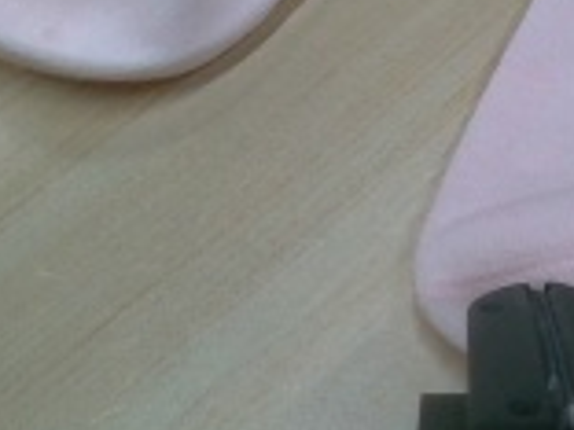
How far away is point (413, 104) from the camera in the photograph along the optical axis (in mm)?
138

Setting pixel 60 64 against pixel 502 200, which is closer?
pixel 502 200

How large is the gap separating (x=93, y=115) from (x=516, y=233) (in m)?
0.075

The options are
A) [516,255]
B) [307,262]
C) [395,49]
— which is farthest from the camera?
[395,49]

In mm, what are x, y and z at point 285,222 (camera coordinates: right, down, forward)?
(0, 1, 129)

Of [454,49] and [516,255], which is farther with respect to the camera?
[454,49]

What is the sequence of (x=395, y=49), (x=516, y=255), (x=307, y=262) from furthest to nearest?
(x=395, y=49)
(x=307, y=262)
(x=516, y=255)

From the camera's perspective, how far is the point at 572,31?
0.446ft

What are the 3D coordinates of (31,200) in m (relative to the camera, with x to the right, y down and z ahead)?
(-0.039, -0.002, 0.137)

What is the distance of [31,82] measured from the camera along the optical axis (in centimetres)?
15.0

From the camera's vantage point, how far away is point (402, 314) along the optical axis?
11.8cm

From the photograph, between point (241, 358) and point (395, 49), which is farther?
point (395, 49)

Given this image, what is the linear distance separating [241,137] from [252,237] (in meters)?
0.019

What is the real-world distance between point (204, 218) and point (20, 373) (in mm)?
34

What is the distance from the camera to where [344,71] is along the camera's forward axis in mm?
144

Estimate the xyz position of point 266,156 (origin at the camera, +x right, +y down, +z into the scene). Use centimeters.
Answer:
(-0.3, -0.9, 13.6)

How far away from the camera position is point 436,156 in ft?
0.429

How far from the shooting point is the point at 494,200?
0.363 feet

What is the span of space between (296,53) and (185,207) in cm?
3.6

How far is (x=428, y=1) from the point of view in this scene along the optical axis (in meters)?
0.150

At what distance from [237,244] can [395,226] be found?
0.080 feet

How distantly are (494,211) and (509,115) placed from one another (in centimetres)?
2.2

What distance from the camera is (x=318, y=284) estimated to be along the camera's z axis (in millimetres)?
123
